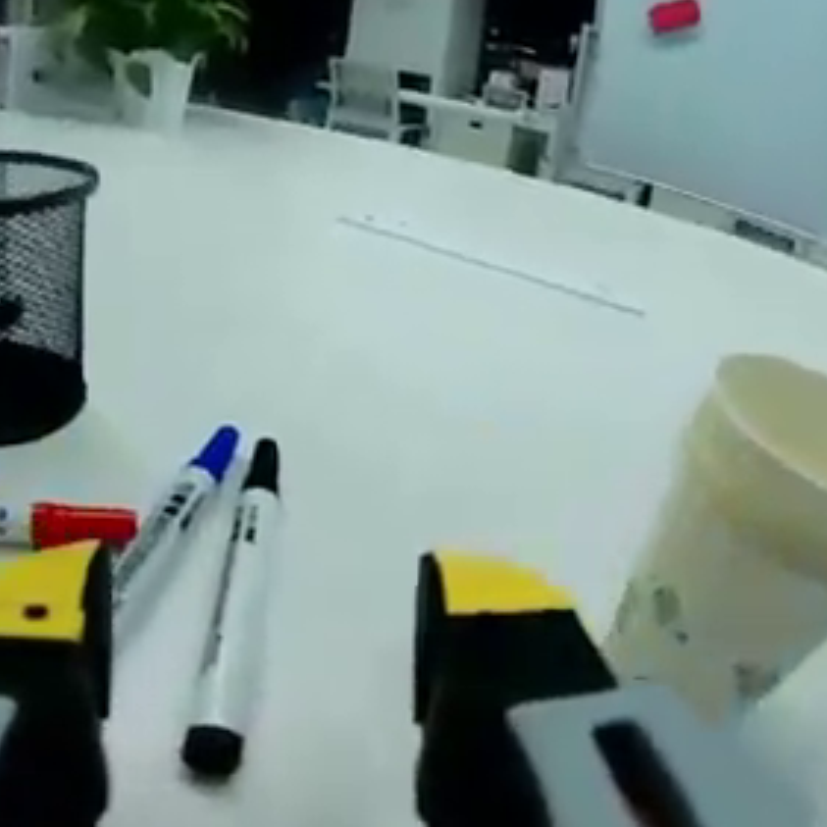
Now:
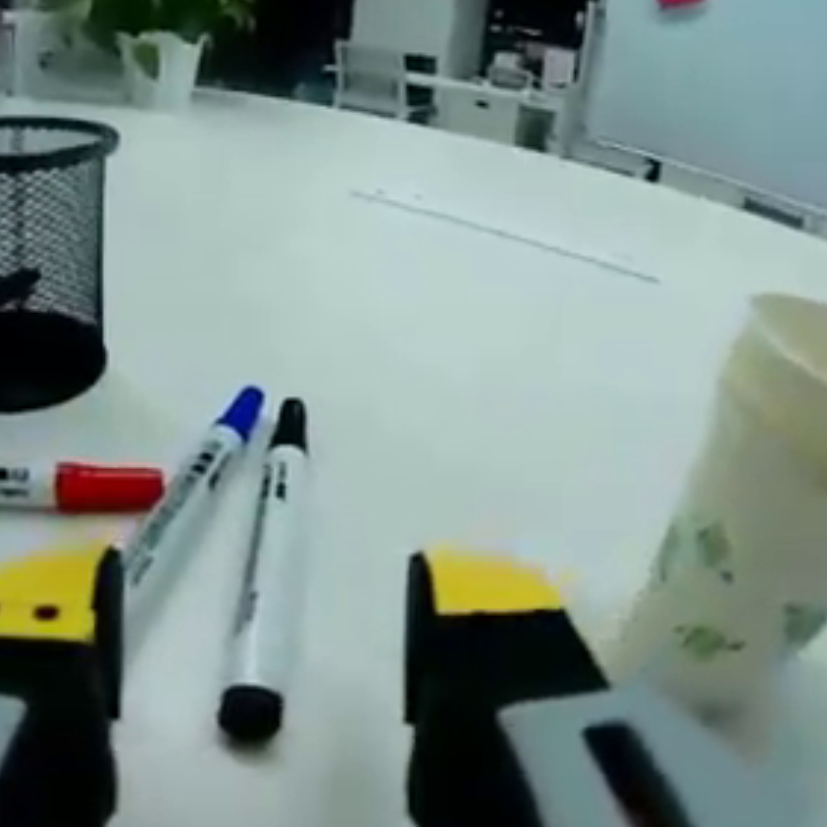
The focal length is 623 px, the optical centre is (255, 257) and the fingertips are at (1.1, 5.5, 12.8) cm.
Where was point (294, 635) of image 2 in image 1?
[258, 677]
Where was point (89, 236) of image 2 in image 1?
[70, 273]
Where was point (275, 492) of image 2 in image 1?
[244, 536]
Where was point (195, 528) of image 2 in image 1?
[165, 571]
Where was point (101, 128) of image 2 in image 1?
[82, 165]
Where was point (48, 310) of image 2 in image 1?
[31, 343]
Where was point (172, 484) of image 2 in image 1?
[144, 525]
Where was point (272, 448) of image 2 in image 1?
[244, 490]
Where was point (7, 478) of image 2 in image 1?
out of view
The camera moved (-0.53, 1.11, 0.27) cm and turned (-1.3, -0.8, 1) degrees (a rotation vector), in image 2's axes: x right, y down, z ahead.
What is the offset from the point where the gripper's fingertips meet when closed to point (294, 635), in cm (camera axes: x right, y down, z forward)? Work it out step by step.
In image 1: (258, 677)
Lens distortion: too large to triangulate
Depth by eye ≈ 13.0 cm
Right of the camera ≈ 0.9 cm
Down from the camera ≈ 9.1 cm
From the fingertips = (right, down, depth) - fingertips = (0.9, 9.1, 13.0) - (1.1, 5.5, 12.8) = (-0.2, 3.6, 0.2) cm
Would closing now pinch that exact spot? no
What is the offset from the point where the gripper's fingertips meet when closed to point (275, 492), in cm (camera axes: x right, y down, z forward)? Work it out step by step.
In image 1: (244, 536)
Lens distortion: too large to triangulate
Depth by eye ≈ 17.6 cm
Right of the camera ≈ 0.6 cm
Down from the camera ≈ 7.0 cm
From the fingertips = (right, down, depth) - fingertips = (0.6, 7.0, 17.6) - (1.1, 5.5, 12.8) = (-0.5, 1.5, 4.8) cm
Would closing now pinch that exact spot? no
